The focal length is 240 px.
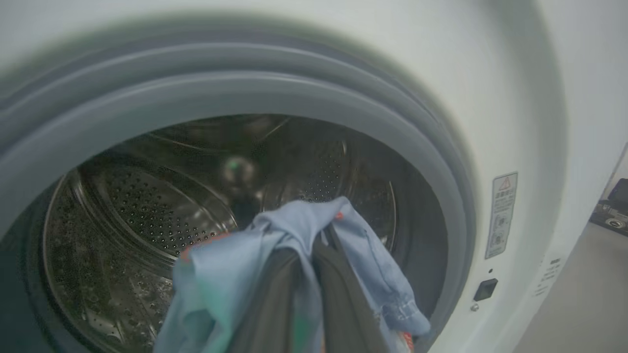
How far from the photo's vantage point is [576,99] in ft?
0.457

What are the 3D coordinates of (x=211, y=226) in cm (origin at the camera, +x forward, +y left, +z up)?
(49.7, 20.6, -8.0)

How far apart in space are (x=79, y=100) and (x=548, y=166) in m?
0.271

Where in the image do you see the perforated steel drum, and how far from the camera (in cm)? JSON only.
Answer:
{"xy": [146, 205], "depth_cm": 44.8}

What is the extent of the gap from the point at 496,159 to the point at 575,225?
0.438 ft

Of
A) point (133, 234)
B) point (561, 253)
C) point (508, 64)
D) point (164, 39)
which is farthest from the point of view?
point (133, 234)

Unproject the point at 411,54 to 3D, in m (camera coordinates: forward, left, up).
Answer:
(0.111, -0.047, 0.063)

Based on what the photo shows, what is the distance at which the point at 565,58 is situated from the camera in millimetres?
124

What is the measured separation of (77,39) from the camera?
71mm

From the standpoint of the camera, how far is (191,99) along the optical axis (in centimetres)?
8.8

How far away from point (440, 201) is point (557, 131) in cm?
9.4

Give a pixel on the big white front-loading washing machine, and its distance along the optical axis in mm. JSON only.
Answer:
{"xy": [515, 97], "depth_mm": 142}

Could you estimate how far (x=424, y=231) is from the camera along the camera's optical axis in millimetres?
207

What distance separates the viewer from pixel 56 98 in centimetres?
7.4

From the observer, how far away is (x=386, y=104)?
0.377 ft

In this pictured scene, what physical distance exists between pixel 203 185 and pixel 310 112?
405mm

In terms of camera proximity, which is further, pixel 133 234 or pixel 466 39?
pixel 133 234

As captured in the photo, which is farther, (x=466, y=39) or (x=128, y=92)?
(x=466, y=39)

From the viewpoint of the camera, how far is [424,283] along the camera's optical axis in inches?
8.55
